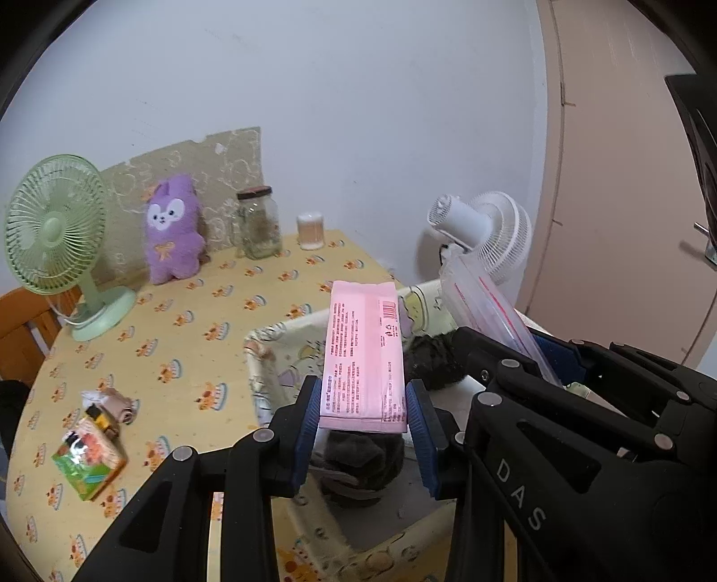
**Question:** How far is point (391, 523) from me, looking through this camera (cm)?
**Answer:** 14.8

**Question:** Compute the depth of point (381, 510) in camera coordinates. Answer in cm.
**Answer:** 15.6

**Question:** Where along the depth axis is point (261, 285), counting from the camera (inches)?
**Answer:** 17.2

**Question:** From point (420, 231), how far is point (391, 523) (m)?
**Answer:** 0.791

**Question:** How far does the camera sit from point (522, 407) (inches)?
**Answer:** 2.5

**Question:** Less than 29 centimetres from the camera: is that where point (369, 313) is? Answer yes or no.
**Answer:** Yes

